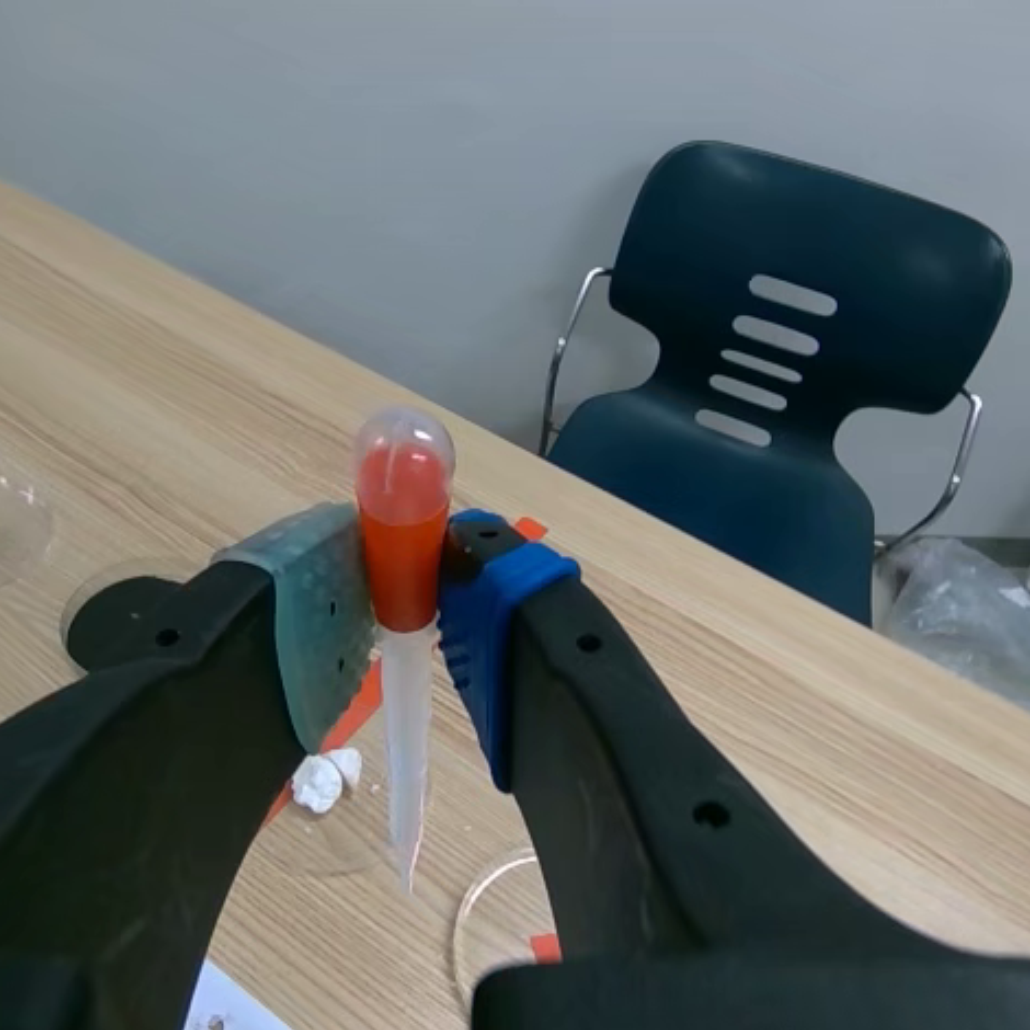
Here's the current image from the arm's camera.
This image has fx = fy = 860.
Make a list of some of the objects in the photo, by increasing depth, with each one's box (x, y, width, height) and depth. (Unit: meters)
clear petri dish: [449, 846, 108, 169], 0.377 m
clear petri dish: [252, 710, 140, 167], 0.391 m
orange plastic strip: [263, 517, 285, 307], 0.446 m
black round disc: [66, 576, 114, 97], 0.456 m
clear petri dish: [59, 557, 147, 116], 0.457 m
dark blue chair: [541, 142, 469, 483], 1.071 m

